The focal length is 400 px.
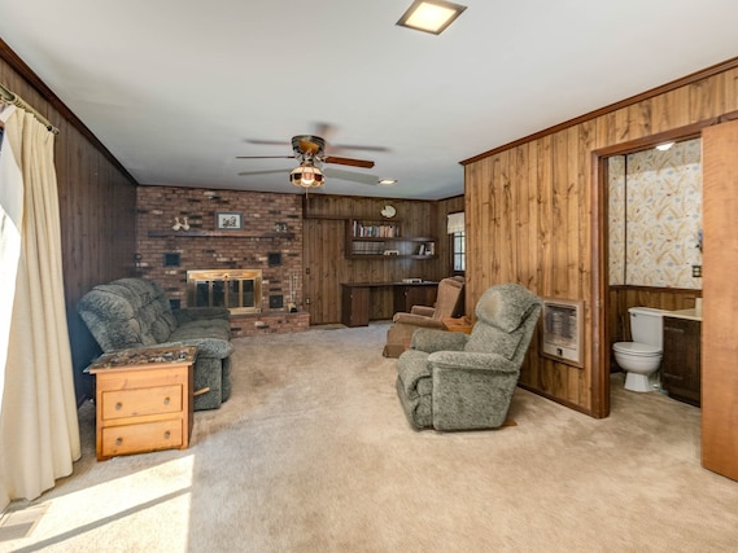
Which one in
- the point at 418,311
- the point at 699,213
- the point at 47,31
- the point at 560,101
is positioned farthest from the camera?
the point at 418,311

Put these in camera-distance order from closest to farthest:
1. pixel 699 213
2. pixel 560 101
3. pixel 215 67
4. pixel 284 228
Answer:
pixel 215 67 < pixel 560 101 < pixel 699 213 < pixel 284 228

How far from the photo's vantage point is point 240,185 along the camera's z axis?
625cm

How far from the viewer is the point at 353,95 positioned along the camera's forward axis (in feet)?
9.23

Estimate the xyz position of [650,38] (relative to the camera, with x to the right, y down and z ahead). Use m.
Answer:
(1.46, -1.24, 2.06)

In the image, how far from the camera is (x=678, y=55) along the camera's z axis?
2.24m

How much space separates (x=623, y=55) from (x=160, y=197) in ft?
20.4

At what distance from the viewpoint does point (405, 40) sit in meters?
2.09

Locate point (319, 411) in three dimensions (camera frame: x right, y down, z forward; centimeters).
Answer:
(-40, 109, 320)

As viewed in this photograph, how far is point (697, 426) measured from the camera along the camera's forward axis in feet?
9.61

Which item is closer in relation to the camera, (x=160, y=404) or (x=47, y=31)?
(x=47, y=31)

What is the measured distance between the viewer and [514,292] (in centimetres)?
301

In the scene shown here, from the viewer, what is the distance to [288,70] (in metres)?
2.44

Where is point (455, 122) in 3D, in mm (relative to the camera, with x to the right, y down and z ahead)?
(736, -1308, 3369)

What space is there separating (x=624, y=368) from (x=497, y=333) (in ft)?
5.79

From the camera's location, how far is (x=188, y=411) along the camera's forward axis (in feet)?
8.57

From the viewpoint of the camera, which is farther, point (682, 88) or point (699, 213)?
point (699, 213)

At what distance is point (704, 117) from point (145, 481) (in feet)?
12.9

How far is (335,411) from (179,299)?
4.27m

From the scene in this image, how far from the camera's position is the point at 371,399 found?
3.45m

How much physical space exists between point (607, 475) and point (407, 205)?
6218mm

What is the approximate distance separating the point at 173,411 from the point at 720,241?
136 inches

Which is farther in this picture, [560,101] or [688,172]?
[688,172]
